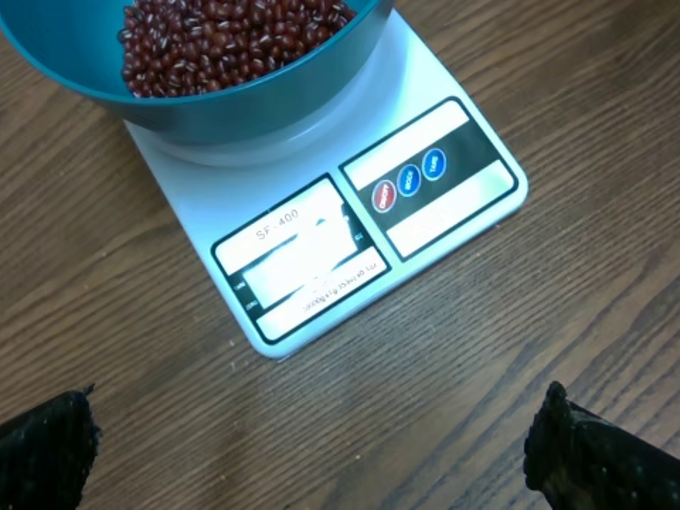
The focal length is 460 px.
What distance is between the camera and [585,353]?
213 millimetres

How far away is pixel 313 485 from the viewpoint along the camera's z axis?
20.6cm

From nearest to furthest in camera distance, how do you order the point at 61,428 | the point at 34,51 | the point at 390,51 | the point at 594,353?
the point at 61,428, the point at 34,51, the point at 594,353, the point at 390,51

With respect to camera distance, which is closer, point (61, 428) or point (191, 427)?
point (61, 428)

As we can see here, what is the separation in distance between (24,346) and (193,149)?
0.450 ft

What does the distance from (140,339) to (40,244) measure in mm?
83

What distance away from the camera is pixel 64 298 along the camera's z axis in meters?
0.237

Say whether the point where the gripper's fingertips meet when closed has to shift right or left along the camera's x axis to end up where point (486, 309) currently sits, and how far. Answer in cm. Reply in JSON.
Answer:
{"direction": "right", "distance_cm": 7.4}

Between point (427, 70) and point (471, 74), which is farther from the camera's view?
point (471, 74)

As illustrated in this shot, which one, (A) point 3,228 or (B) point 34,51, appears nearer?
(B) point 34,51

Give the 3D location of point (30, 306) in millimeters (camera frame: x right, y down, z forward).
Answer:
(-165, 28, 237)

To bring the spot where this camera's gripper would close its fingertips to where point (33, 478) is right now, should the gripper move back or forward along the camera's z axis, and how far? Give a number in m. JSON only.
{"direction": "back", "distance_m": 0.020}

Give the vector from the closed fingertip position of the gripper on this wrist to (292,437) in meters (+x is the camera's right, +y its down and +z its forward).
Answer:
(-0.017, 0.050, 0.117)

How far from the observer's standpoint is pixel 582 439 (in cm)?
8.2

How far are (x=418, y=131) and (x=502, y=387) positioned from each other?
12.6 cm

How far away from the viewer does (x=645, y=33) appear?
0.825ft

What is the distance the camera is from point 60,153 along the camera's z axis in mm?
259

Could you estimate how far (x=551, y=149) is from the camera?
9.39 inches

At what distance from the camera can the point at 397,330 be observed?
22.1cm

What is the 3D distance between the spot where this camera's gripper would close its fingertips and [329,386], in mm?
125

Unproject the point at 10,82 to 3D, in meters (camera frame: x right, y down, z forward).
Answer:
(-0.205, -0.107, 0.275)

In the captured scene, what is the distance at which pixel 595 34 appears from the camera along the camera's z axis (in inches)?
9.98

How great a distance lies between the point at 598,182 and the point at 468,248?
0.073m

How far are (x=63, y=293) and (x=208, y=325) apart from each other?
3.29 inches

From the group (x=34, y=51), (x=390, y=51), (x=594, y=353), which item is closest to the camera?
(x=34, y=51)

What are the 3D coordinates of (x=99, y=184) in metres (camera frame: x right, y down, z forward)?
(-0.135, -0.039, 0.252)

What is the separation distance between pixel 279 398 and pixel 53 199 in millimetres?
171
